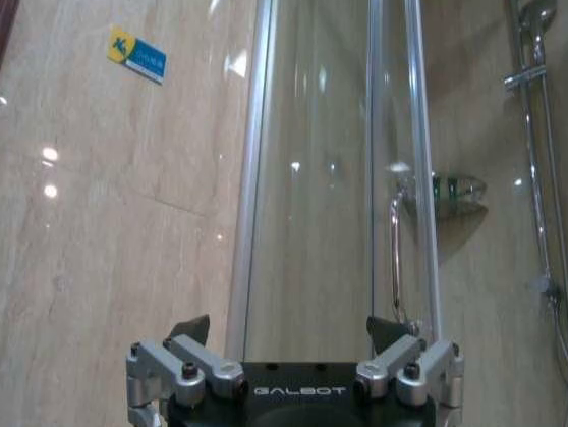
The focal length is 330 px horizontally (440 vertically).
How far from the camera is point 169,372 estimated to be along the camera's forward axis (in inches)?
4.98

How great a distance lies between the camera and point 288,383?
128 millimetres

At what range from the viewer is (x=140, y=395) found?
14.2 cm

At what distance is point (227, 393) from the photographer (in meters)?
0.120

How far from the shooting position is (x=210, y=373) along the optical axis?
0.126 meters

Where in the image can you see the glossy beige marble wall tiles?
[97, 231]

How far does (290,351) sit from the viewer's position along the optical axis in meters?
0.612

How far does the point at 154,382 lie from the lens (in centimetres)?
14.2

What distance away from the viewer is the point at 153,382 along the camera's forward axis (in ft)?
0.465
